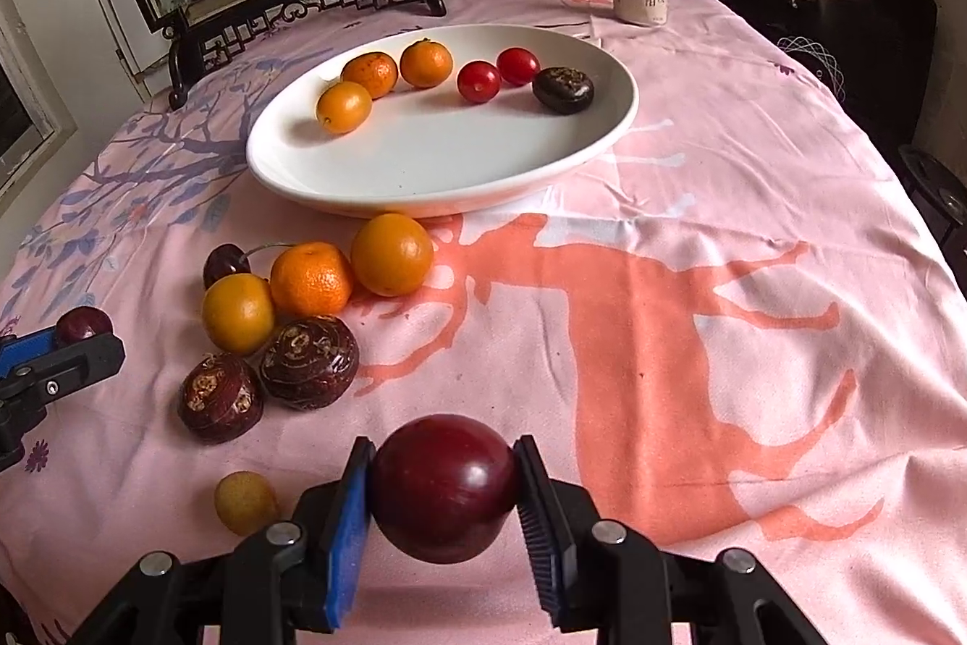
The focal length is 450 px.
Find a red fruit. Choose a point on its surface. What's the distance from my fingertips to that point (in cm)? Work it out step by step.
Where the fingertips would meet: at (452, 459), depth ≈ 12.9 cm
Red fruit: at (444, 479), depth ≈ 10.0 cm
Ahead = object depth − fingertip depth = 10.0 − 12.9 = -2.9 cm
Right of the fingertips ≈ -0.2 cm
Down from the fingertips ≈ -0.3 cm
Straight-line distance = √(ahead² + right² + down²) = √((-2.9)² + (-0.2)² + (-0.3)²) = 2.9 cm
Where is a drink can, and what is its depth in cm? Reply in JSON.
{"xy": [644, 9], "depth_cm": 36.3}
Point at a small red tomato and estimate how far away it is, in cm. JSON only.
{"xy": [480, 84], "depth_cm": 26.5}
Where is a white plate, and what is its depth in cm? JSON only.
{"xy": [427, 153], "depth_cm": 25.6}
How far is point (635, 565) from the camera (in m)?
0.07
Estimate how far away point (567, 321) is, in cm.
18.0
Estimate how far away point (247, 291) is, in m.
0.18
